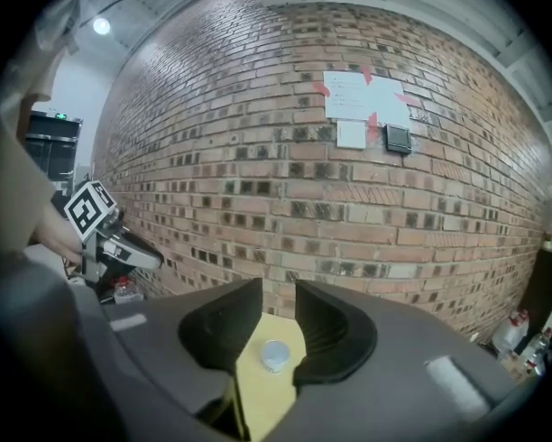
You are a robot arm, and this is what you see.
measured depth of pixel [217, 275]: 55.6 cm.
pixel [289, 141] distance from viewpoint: 39.5 cm.
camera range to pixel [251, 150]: 43.4 cm.
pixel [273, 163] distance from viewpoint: 42.0 cm.
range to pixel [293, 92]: 36.0 cm.
